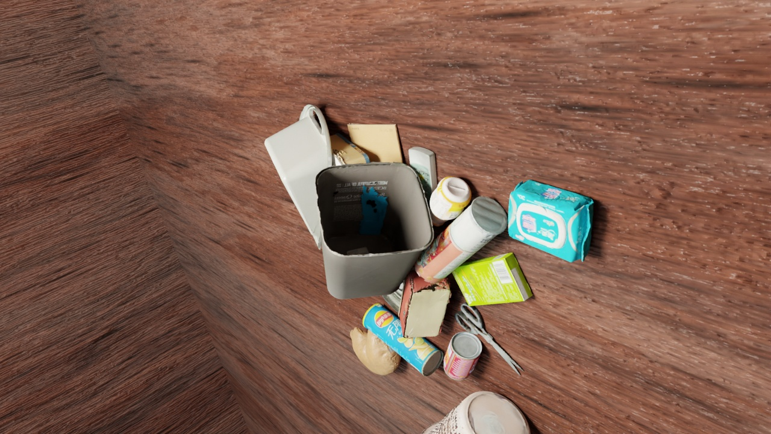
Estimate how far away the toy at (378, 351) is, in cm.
148.4
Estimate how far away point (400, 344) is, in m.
1.29
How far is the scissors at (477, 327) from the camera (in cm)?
110.2
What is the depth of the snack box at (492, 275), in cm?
101.7
